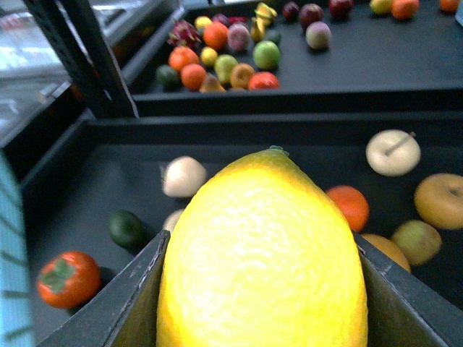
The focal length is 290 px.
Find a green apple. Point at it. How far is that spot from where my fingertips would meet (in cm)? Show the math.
Where the fingertips would meet: at (254, 241), depth ≈ 10.0 cm
Green apple: at (265, 54), depth ≈ 98.1 cm
Forward = object depth - fingertip depth = 98.1 - 10.0 = 88.1 cm
Right of the fingertips ≈ 10.9 cm
Down from the fingertips ≈ -44.2 cm
Distance = sqrt(forward^2 + right^2 + down^2) = sqrt(88.1^2 + 10.9^2 + (-44.2)^2) = 99.2 cm
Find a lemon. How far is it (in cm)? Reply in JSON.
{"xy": [262, 271], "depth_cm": 6.7}
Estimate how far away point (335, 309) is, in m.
0.067
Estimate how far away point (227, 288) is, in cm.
6.6
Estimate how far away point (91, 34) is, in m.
0.639
